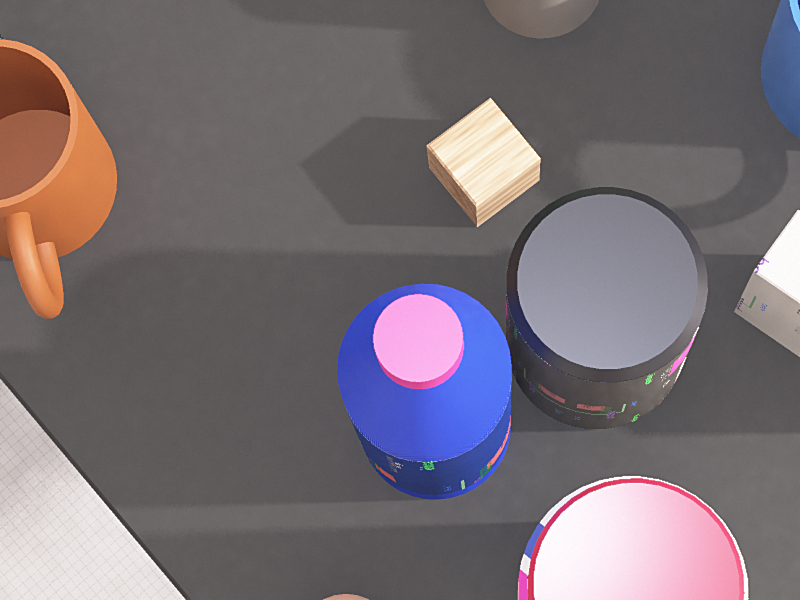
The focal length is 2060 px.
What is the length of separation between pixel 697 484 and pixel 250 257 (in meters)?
0.210

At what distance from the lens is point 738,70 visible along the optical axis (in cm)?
88.5

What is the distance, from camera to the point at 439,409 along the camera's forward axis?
0.716m

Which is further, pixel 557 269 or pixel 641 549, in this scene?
pixel 557 269

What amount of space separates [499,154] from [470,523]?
0.152m

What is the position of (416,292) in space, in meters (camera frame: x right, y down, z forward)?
(0.006, -0.003, 0.737)

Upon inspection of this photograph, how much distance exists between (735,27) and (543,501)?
0.729 ft

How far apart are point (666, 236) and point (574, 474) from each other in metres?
0.135

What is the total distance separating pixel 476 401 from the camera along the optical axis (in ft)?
2.374

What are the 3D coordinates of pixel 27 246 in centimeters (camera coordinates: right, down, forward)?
(-14.6, -2.1, 80.7)

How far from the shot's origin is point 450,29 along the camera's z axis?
896 mm

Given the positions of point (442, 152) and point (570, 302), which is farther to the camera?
point (442, 152)

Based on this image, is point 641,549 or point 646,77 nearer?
point 641,549

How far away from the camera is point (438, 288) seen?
2.439 feet

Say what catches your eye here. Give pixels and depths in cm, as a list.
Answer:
- can (602, 306): 75.2 cm
- bottle (428, 389): 70.7 cm

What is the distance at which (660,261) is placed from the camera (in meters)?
0.755

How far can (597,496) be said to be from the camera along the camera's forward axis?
706 mm

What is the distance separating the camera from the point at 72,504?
1.733m
